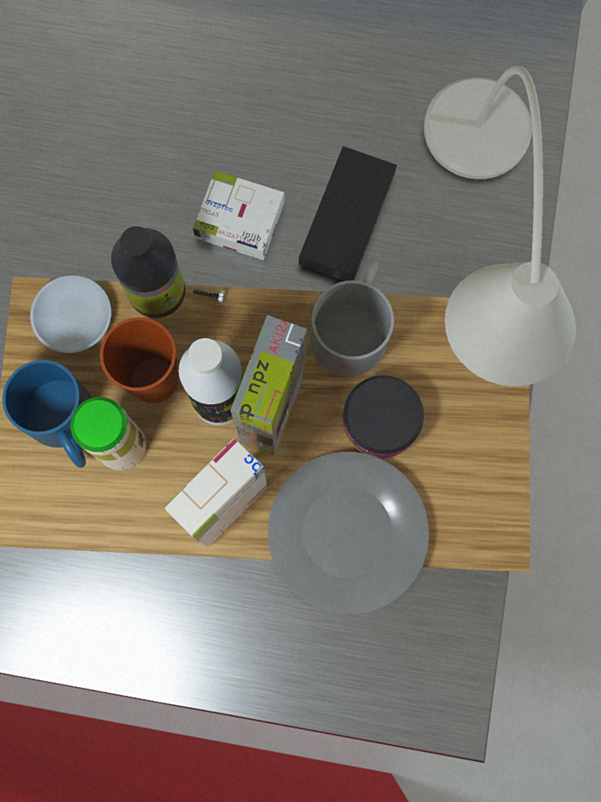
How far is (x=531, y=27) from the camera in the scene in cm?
113.5

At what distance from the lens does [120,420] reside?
2.933 feet

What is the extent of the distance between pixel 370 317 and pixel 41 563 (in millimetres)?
440

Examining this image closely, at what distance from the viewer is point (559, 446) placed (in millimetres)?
1823

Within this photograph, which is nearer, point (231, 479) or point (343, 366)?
point (231, 479)

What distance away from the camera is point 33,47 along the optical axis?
1122mm

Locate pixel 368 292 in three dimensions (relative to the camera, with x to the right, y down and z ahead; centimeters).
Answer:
(7.1, -11.4, 100.3)

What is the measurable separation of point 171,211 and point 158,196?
0.023 metres

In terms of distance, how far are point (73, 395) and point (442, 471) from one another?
40.7 centimetres

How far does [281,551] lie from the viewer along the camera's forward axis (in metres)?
0.991

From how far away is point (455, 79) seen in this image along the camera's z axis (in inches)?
44.10

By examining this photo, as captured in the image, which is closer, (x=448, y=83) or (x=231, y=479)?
(x=231, y=479)

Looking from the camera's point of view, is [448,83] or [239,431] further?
[448,83]

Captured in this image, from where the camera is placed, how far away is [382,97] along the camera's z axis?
1114mm

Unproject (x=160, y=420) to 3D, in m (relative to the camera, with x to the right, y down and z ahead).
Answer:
(-0.151, 0.022, 1.031)

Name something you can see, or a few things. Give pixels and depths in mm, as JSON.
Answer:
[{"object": "box", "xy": [347, 214], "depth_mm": 1057}, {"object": "plate", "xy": [348, 532], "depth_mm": 1004}]

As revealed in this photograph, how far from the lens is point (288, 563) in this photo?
98.9 cm

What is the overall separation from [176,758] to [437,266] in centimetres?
87.2
